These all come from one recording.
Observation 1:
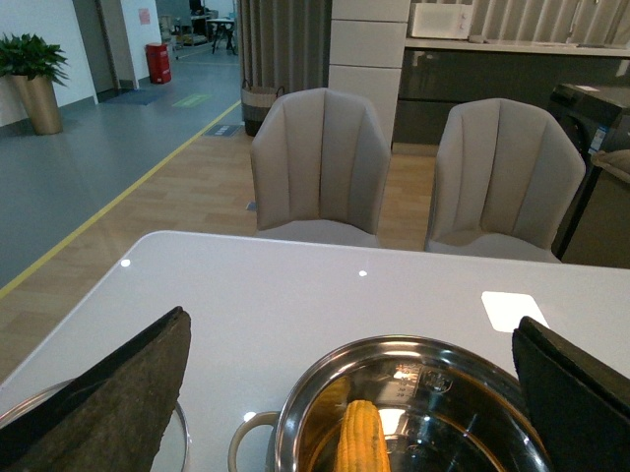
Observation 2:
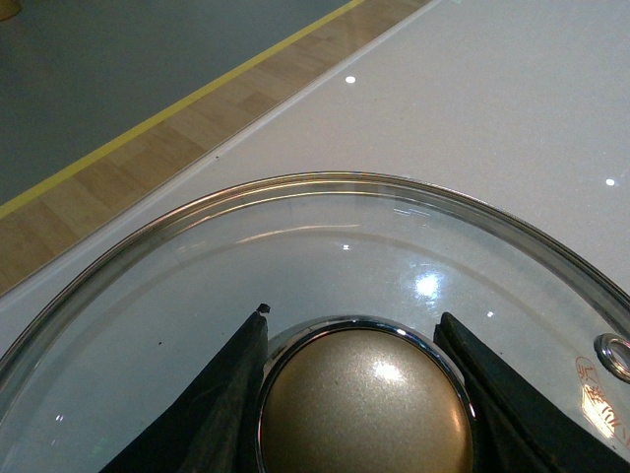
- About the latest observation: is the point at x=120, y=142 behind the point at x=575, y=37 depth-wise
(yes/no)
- Yes
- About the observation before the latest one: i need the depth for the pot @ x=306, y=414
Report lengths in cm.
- 33 cm
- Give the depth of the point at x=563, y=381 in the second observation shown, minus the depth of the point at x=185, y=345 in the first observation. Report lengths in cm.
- 5 cm
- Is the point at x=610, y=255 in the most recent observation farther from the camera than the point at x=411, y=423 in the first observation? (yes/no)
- No
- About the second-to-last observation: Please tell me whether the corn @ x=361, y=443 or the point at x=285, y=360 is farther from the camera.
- The point at x=285, y=360
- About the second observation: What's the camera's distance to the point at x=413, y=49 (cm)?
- 30 cm
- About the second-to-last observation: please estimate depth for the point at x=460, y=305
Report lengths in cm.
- 66 cm
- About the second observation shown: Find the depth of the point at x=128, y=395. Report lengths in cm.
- 16 cm
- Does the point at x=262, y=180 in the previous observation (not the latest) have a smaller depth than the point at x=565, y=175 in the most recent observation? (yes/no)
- No
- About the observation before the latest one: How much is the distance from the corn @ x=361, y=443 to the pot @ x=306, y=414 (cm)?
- 6 cm
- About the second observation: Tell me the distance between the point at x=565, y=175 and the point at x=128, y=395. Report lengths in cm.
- 24 cm
